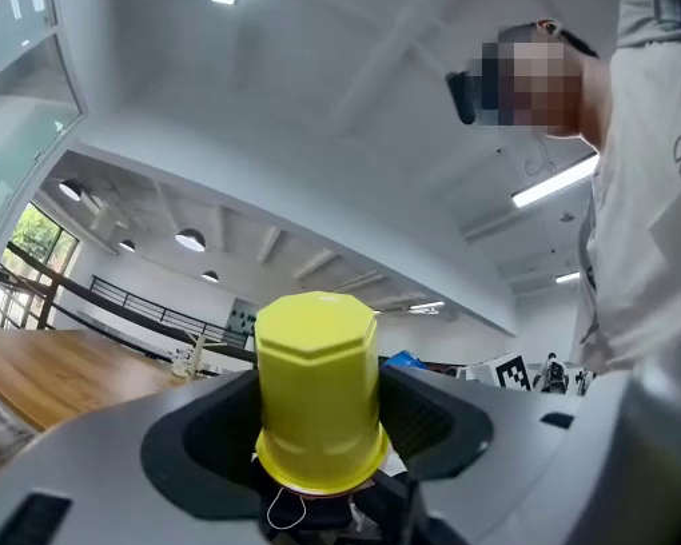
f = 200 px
1. Find out if pixel (156, 152) is farther than 0.7 metres from the camera
(yes/no)
yes
2. Need the farther of pixel (139, 233) and pixel (497, 273) from the camera.
pixel (139, 233)
3. Where along the depth axis is pixel (387, 266), counting from the camera, in m?
about 2.23 metres
